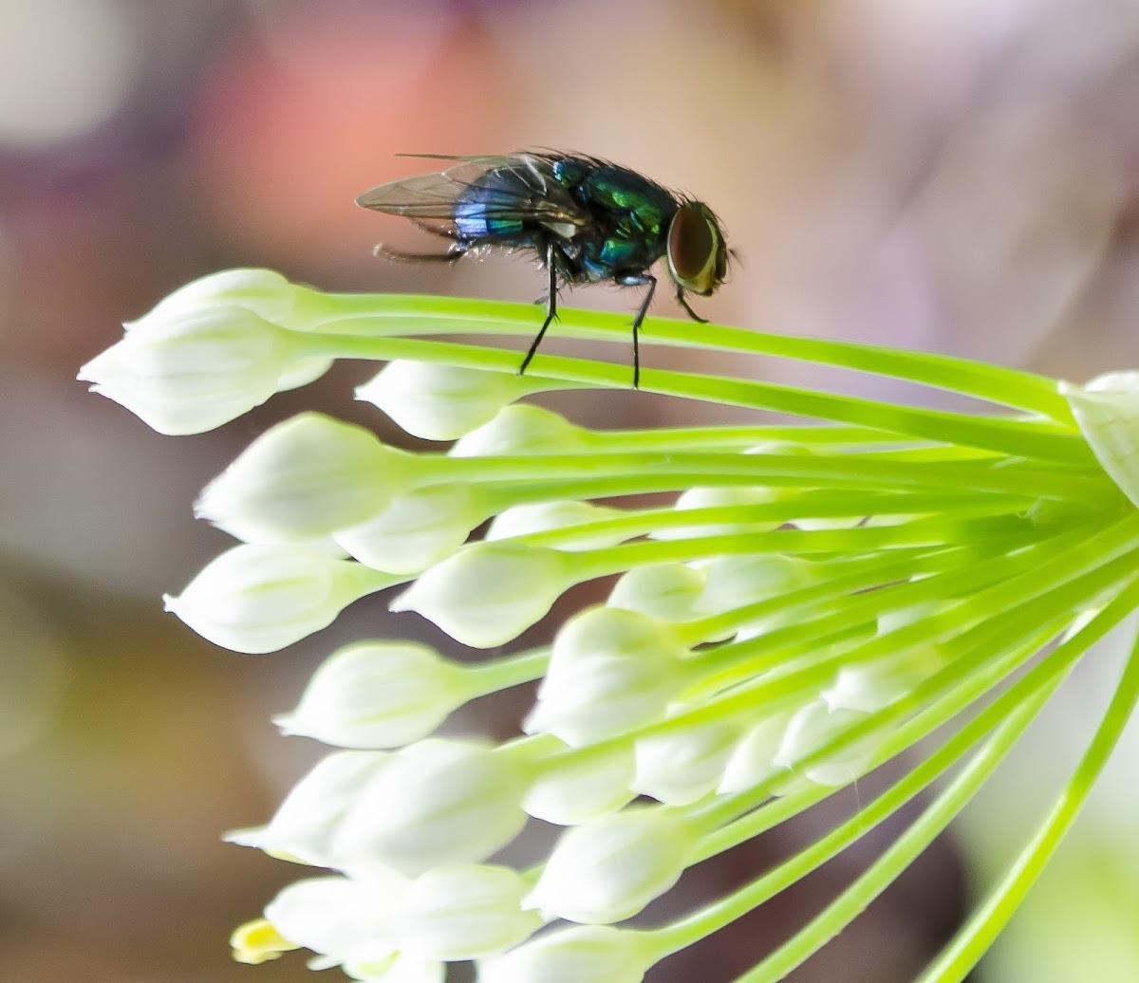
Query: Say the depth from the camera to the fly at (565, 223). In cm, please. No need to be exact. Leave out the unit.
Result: 4
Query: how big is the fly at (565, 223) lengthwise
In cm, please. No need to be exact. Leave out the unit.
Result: 1
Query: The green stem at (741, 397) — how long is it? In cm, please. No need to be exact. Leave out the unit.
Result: 2
